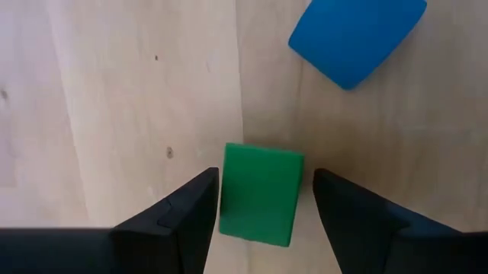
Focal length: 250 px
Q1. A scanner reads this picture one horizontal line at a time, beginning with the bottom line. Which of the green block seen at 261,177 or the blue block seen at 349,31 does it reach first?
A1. the green block

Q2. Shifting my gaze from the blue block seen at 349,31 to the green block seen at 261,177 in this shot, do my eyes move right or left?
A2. left

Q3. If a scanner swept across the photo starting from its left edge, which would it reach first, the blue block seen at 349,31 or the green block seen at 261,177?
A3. the green block

